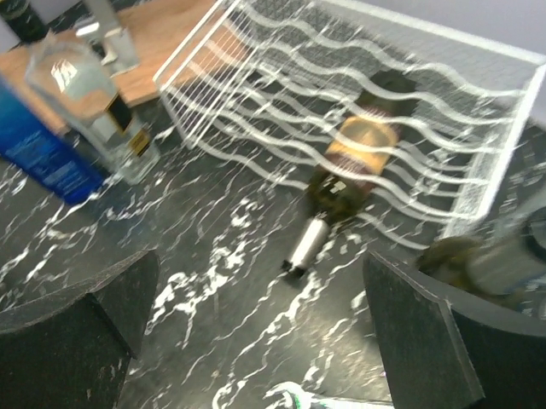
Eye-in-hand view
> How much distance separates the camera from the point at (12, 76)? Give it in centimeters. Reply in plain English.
In camera coordinates, the point at (12, 76) has a depth of 62.8 cm.
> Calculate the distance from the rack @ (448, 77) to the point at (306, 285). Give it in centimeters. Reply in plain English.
The direct distance between the rack @ (448, 77) and the point at (306, 285) works out to 30.5 cm.
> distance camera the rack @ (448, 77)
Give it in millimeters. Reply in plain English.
From the lens, the rack @ (448, 77) is about 448 mm away.
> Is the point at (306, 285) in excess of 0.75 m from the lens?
No.
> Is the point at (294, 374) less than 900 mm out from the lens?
Yes.
